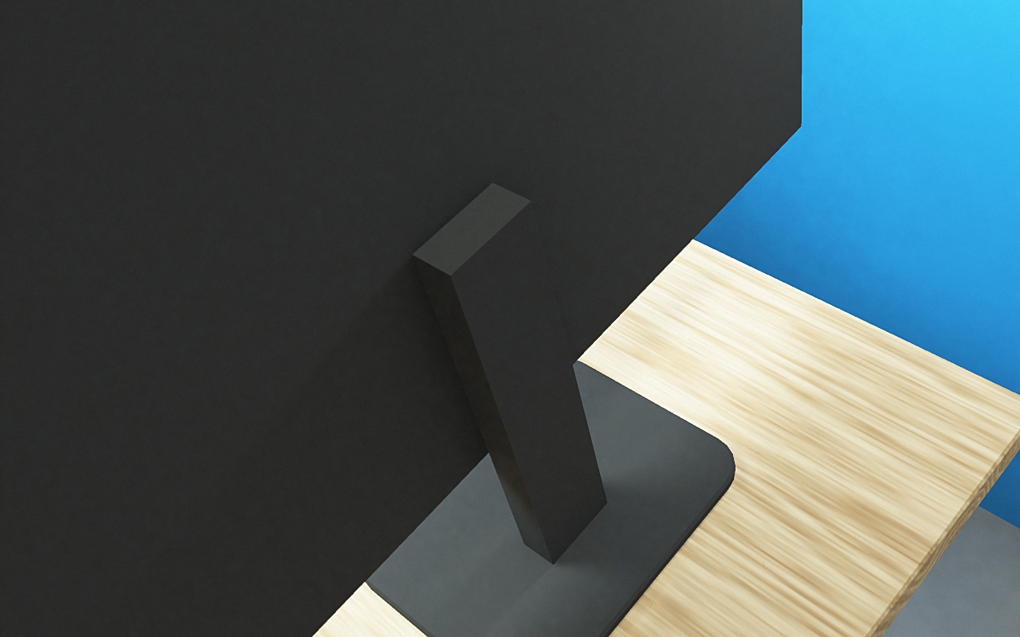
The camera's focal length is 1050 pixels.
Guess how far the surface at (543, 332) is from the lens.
0.539 metres
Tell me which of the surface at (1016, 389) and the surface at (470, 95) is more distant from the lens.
the surface at (1016, 389)
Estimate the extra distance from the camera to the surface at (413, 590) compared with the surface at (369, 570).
0.110 metres
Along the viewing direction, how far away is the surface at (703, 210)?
0.670 metres
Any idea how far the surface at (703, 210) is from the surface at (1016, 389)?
0.712 metres
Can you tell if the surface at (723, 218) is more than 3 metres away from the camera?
no
